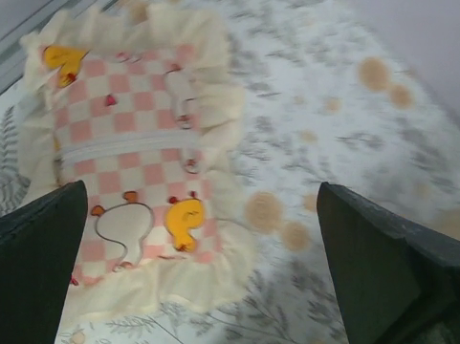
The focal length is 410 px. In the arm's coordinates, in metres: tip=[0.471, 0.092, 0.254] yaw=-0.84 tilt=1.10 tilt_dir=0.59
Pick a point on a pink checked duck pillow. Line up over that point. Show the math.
Pink checked duck pillow: at (123, 94)
Going straight down, the gripper lands at: (144, 210)
Offset right in the picture ≈ -0.019 m
Offset up in the picture ≈ 0.088 m
Picture right, in the arm's axes = (cos(yaw), sin(yaw)) = (cos(-0.84), sin(-0.84)) = (0.667, -0.745)
Picture up, in the arm's axes = (-sin(yaw), cos(yaw)) = (0.745, 0.667)
Move = offset right × picture right + offset up × picture up = -0.019 × (0.667, -0.745) + 0.088 × (0.745, 0.667) = (0.053, 0.073) m
Goal = tip + move = (0.471, 0.092) + (0.053, 0.073) = (0.524, 0.165) m
Distance to move = √(0.053² + 0.073²) = 0.090 m
Already lined up (within 0.02 m)? 0.090 ≥ 0.02, so no
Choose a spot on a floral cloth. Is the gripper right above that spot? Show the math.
Floral cloth: at (348, 127)
Going straight down, the gripper lands at: (144, 210)
Offset right in the picture ≈ 0.218 m
Offset up in the picture ≈ 0.092 m
Picture right, in the arm's axes = (cos(yaw), sin(yaw)) = (cos(-0.84), sin(-0.84)) = (0.667, -0.745)
Picture up, in the arm's axes = (-sin(yaw), cos(yaw)) = (0.745, 0.667)
Move = offset right × picture right + offset up × picture up = 0.218 × (0.667, -0.745) + 0.092 × (0.745, 0.667) = (0.214, -0.101) m
Goal = tip + move = (0.471, 0.092) + (0.214, -0.101) = (0.685, -0.009) m
Distance to move = √(0.214² + (-0.101)²) = 0.237 m
Lined up (within 0.02 m)? 0.237 ≥ 0.02, so no
